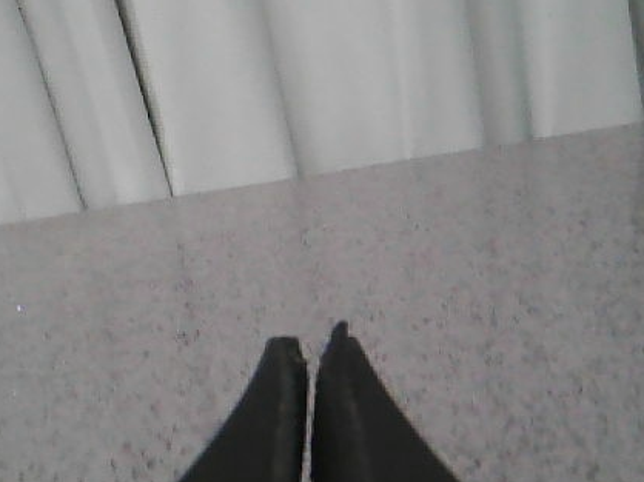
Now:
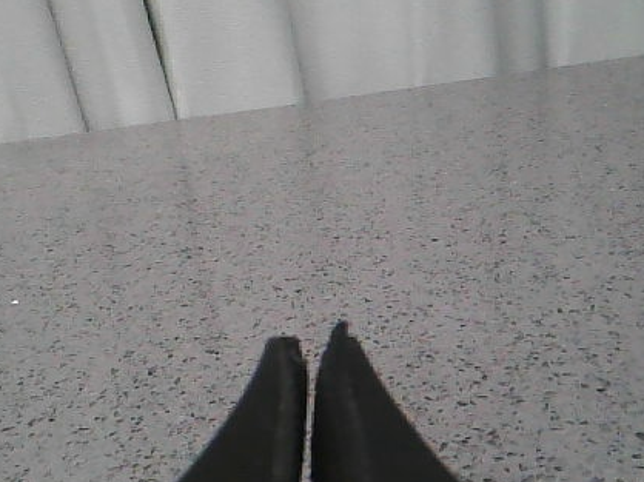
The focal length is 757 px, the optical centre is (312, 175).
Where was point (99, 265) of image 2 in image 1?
[97, 352]
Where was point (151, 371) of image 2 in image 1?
[150, 464]
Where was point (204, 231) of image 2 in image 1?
[200, 314]
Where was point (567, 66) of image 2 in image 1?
[552, 138]
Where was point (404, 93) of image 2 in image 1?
[394, 167]
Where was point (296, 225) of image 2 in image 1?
[291, 306]
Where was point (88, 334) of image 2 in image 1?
[87, 425]
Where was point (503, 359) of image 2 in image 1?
[495, 446]
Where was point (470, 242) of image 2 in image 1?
[461, 322]
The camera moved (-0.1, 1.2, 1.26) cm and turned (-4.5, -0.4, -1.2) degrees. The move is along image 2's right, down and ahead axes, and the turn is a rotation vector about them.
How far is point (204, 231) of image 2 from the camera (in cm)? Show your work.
In image 1: (200, 314)
Lens distortion: small
With the camera's turn undone = (200, 314) rotated by (4.5, 0.4, 1.2) degrees = (204, 251)
Shift in y = 251 - 231 = 20 px
Pixels from centre = 251 - 175 = 76 px
Depth = (focal length · move down - pixels from centre · move ahead) / shift = (757 · 1.2 - 76 · 1.26) / 20 = (908.4 - 95.76) / 20 = 812.64 / 20 = 40.6 cm
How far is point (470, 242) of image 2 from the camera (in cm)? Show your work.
In image 1: (461, 322)
Lens distortion: small
With the camera's turn undone = (461, 322) rotated by (4.5, 0.4, 1.2) degrees = (462, 264)
Shift in y = 264 - 242 = 22 px
Pixels from centre = 264 - 175 = 89 px
Depth = (focal length · move down - pixels from centre · move ahead) / shift = (757 · 1.2 - 89 · 1.26) / 22 = (908.4 - 112.14) / 22 = 796.26 / 22 = 36.2 cm
